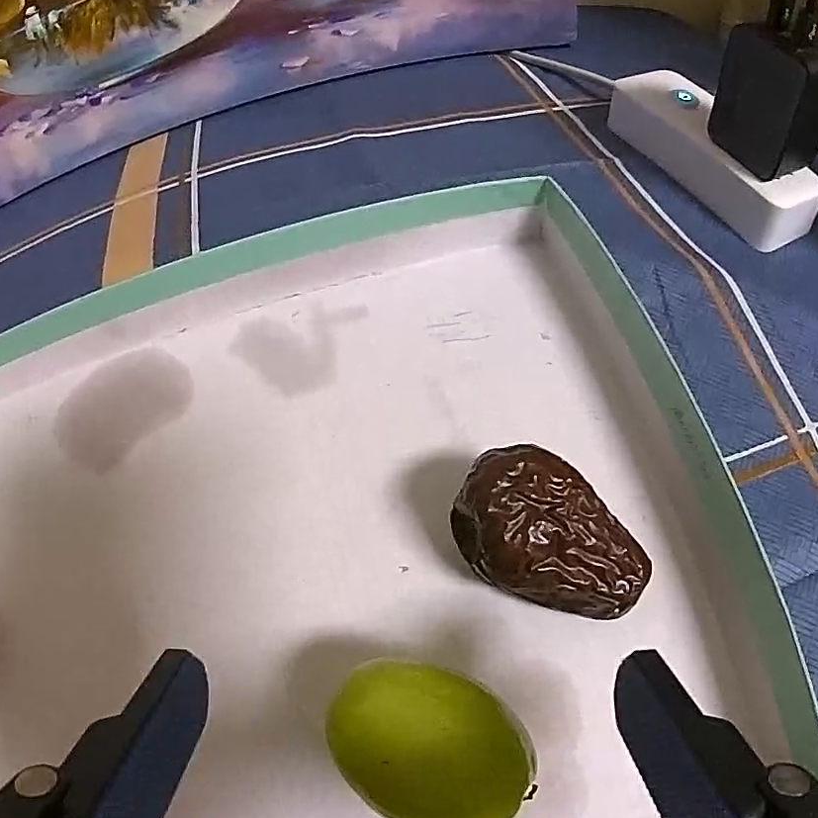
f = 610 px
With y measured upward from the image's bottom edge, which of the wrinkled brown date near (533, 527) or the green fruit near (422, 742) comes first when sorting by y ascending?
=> the green fruit
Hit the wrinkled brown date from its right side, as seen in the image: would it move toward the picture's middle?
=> yes
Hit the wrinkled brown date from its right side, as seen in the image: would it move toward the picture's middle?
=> yes
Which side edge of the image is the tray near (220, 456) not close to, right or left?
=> right
